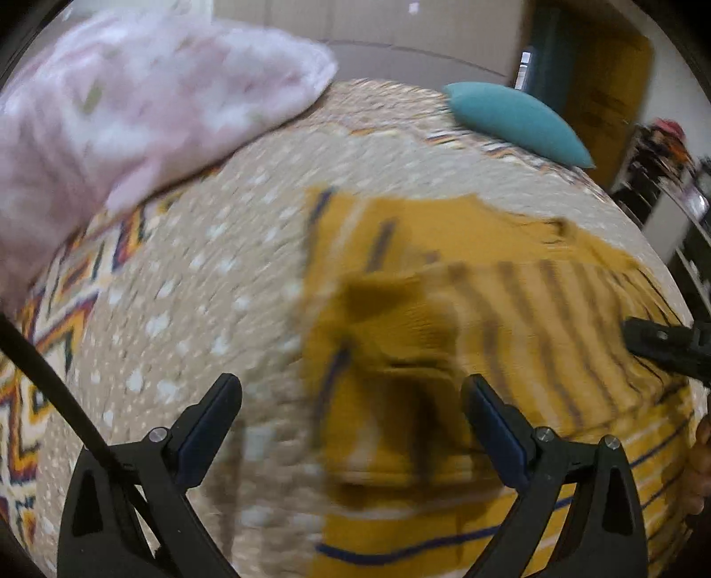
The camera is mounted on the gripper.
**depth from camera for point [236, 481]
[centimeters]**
9.5 centimeters

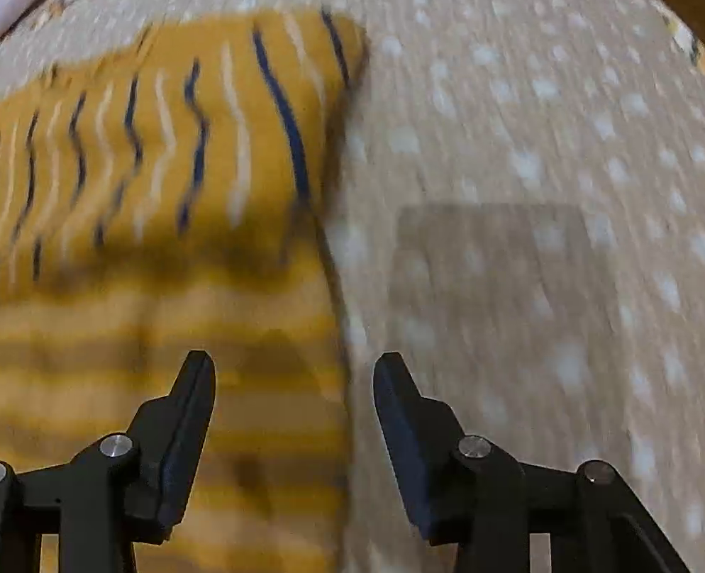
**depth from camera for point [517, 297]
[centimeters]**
16.1 centimeters

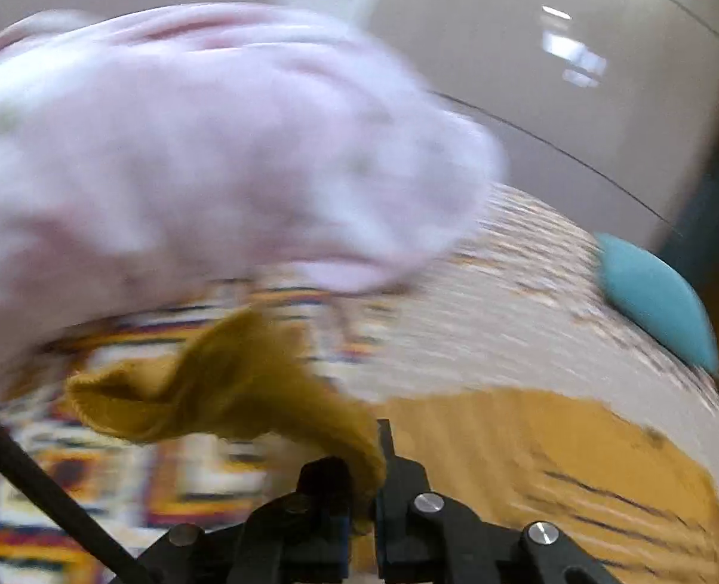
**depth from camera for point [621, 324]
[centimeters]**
68.2 centimeters

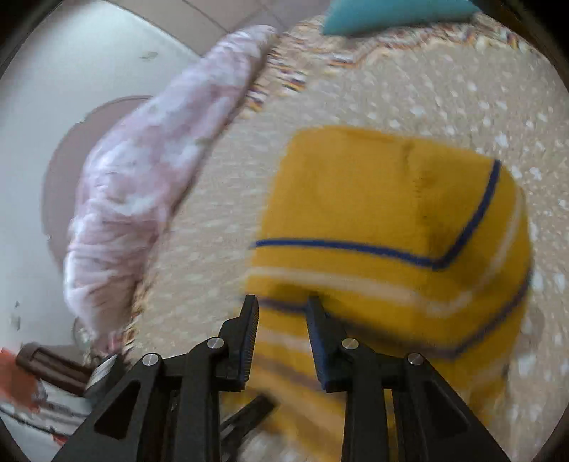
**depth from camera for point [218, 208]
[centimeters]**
36.6 centimeters

